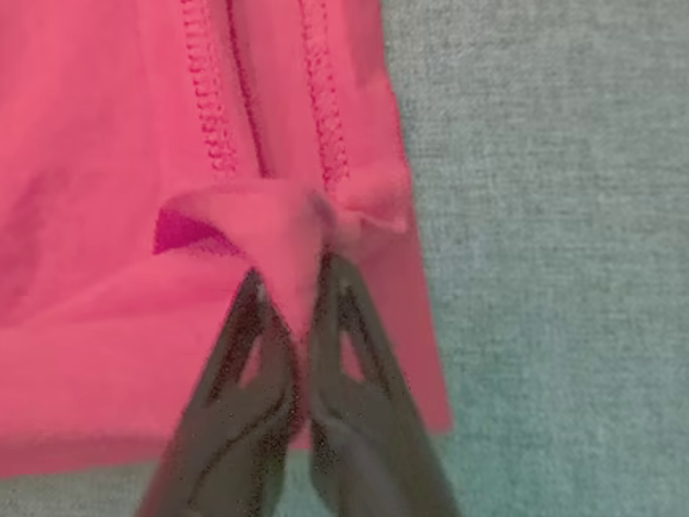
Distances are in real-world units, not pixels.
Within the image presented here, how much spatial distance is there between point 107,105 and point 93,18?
1.9 centimetres

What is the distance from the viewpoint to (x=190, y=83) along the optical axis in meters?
0.148

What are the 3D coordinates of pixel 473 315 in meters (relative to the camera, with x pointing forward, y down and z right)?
(0.151, 0.011, 0.024)

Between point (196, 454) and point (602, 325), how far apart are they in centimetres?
9.6

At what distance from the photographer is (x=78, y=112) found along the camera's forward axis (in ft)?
0.501

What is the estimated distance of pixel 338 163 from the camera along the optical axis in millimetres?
148

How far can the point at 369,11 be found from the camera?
154 mm

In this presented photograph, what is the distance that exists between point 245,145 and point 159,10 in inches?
1.35

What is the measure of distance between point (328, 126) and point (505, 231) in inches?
1.54

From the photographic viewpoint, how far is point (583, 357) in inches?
5.87

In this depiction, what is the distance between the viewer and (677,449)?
14.7 cm

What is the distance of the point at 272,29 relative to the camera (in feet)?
0.500

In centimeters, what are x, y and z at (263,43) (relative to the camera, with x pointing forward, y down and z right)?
(15.2, -4.2, -1.6)

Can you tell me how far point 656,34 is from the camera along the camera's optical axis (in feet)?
0.502

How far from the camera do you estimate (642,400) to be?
0.148 meters

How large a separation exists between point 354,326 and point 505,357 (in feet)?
0.211

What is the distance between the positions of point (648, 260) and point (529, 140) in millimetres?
31

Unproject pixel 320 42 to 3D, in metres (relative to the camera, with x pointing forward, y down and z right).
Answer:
(0.151, -0.042, -0.005)
